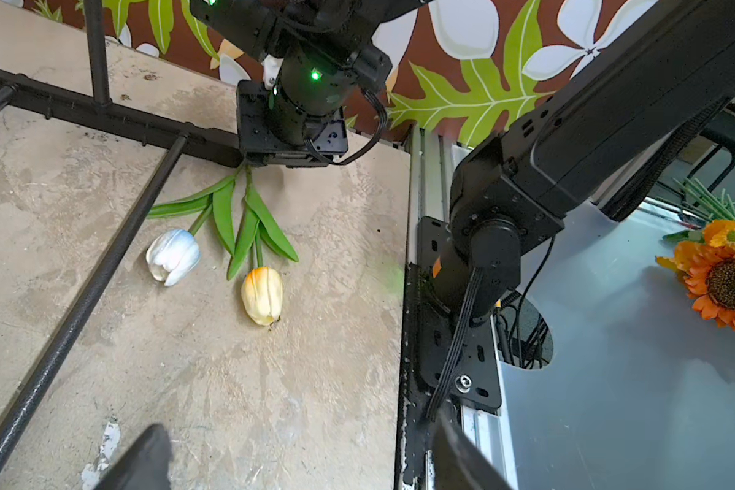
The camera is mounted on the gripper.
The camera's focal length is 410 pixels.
> By how much should the gripper move forward to bring its tips level with the yellow tulip at pixel [264, 281]? (in centimetres) Just the number.
21.3
> How far laterally do the gripper fingers have to travel to be aligned with the yellow tulip at pixel [264, 281]? (in centimetres) Just the number. Positive means right.
-3.5
> So is the white-blue tulip at pixel [173, 253] left of the fingers, or right of them?
left
> How far ahead of the fingertips, in the direction they point, is the white-blue tulip at pixel [173, 253]? (in centimetres) Just the number.
22.0
